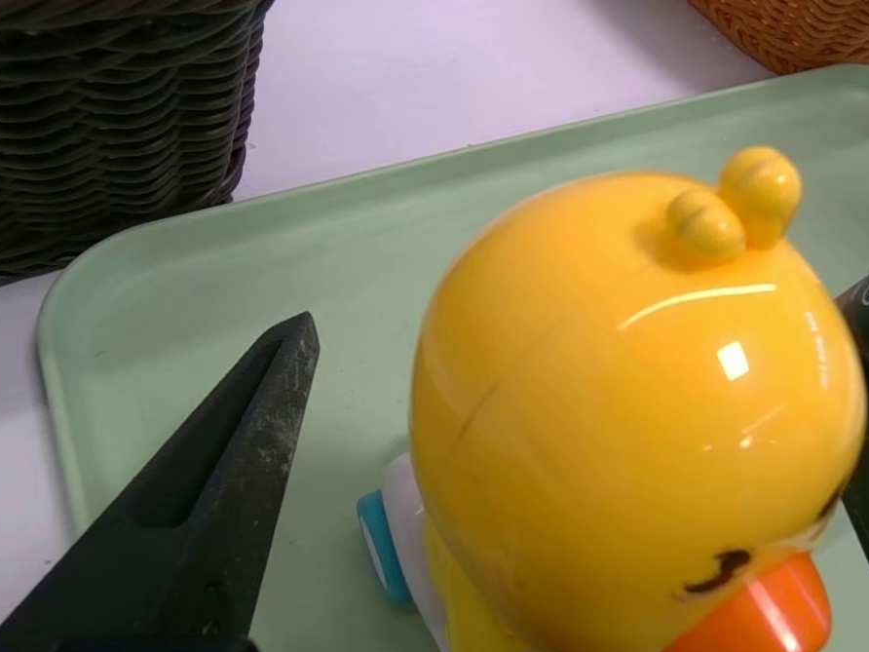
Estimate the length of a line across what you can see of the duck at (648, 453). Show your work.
Real size ≈ 4.6 cm
Edge pixels: (559, 187), (703, 617)
Size in the image = sqrt((703 - 559)^2 + (617 - 187)^2) = 453 px
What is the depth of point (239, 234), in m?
0.203
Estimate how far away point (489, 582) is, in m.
0.069
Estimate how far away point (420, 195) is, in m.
0.229
